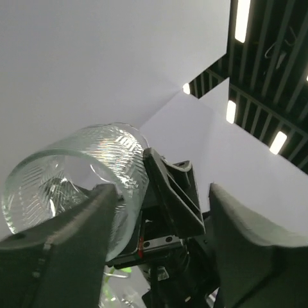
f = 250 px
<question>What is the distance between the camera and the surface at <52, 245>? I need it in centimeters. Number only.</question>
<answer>7.0</answer>
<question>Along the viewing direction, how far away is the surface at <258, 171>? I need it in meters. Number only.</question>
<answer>0.878</answer>
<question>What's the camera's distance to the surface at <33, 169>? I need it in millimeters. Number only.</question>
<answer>138</answer>
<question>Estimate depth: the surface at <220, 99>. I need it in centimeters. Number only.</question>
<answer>129.0</answer>
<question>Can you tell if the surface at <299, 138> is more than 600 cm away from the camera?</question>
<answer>no</answer>
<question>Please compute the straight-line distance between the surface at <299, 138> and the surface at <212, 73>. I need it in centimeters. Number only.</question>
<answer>148.3</answer>
